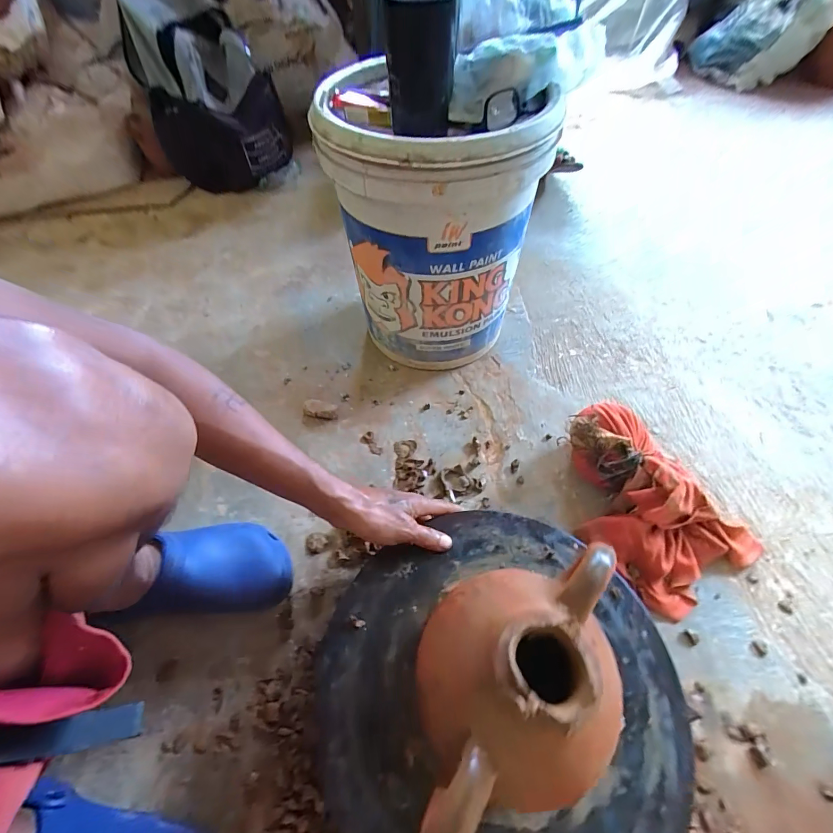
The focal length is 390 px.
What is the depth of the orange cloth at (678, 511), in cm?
51.7
